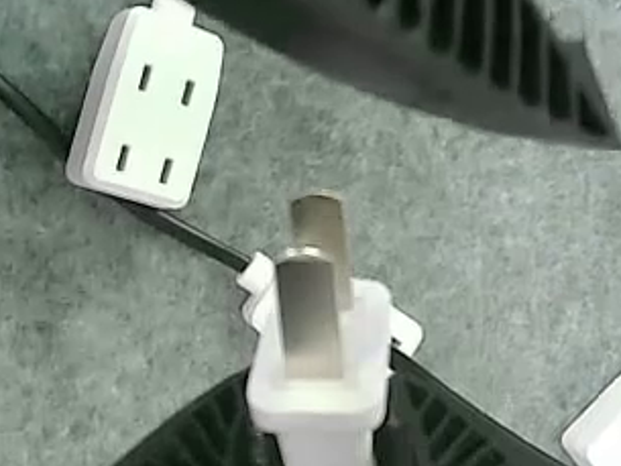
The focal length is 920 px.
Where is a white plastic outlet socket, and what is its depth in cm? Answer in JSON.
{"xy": [149, 100], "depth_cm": 24.2}
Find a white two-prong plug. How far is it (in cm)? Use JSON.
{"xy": [314, 338], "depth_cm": 10.7}
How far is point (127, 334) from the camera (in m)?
0.27
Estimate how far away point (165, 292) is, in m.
0.27
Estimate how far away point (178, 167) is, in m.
0.25
